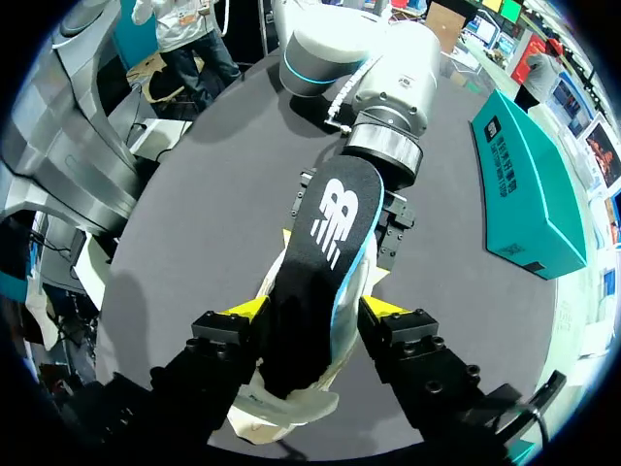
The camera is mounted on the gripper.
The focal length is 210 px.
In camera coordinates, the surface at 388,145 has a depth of 13.4 cm.
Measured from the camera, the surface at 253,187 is 29.0 cm away.
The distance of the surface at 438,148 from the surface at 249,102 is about 39.9 cm.
